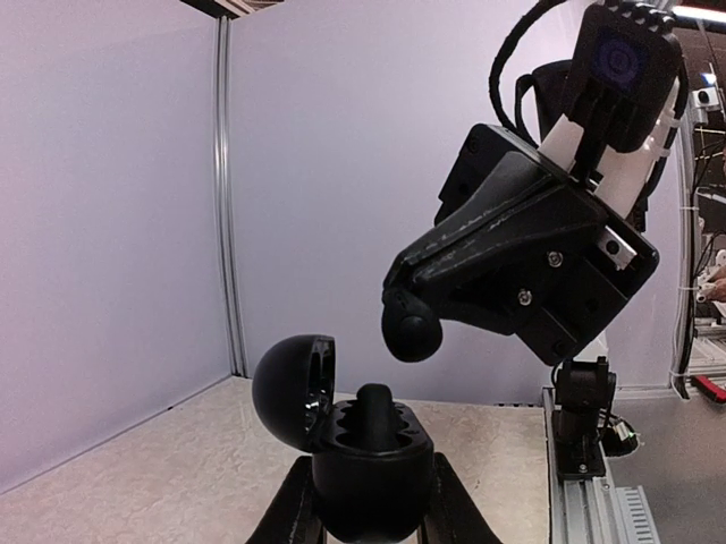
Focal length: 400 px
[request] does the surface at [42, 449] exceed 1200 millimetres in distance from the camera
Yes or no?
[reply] No
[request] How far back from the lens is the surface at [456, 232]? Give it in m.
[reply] 0.121 metres
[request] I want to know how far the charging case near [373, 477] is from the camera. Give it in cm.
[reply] 6.2 centimetres
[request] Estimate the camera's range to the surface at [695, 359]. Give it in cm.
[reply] 72.1 centimetres
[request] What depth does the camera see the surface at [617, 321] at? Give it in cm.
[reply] 66.9 centimetres
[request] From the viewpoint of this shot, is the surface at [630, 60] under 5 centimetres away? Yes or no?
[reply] No
